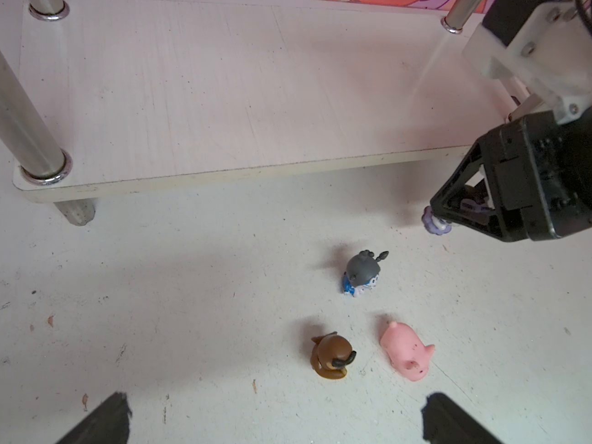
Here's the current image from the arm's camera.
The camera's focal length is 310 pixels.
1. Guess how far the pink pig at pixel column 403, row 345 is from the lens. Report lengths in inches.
10.2 inches.
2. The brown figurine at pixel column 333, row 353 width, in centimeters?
3.3 centimeters.
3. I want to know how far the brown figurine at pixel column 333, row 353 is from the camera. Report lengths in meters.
0.227 meters.
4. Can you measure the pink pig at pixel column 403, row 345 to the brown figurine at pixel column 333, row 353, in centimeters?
7.3 centimeters.
